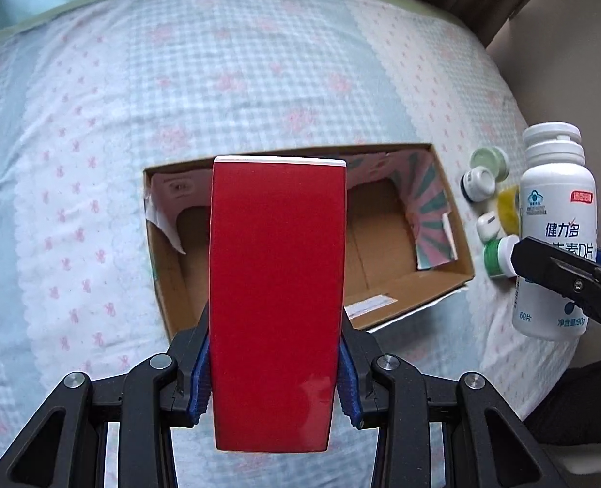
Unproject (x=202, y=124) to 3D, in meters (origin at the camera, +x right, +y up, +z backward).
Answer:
(-0.122, 0.151, -0.341)

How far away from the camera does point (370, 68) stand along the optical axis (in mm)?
438

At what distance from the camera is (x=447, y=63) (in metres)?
0.517

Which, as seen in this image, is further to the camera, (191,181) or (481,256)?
(481,256)

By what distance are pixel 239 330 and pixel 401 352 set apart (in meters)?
0.328

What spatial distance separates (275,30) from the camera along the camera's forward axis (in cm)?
39.6

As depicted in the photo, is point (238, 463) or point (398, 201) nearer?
point (238, 463)

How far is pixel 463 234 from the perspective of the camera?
0.989ft

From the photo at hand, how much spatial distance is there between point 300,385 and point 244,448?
0.115 feet

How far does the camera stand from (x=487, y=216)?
0.442 meters

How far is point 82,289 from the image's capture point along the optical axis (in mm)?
262

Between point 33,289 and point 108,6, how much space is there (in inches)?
19.32

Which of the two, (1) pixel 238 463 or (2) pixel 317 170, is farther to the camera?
(1) pixel 238 463

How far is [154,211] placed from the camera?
0.224 m

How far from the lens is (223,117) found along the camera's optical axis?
0.350 metres

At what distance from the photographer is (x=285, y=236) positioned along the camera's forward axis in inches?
3.58

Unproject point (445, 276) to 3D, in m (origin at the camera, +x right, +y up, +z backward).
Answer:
(0.169, -0.038, -0.317)

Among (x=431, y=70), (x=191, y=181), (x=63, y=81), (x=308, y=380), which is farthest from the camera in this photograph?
(x=431, y=70)

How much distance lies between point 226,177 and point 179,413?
71 millimetres

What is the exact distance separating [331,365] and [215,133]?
0.328 m

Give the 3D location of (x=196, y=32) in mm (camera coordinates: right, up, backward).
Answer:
(-155, 331, -359)

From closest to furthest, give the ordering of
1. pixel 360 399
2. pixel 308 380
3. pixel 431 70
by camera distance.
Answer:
pixel 360 399
pixel 308 380
pixel 431 70

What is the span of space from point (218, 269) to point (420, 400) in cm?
7.0
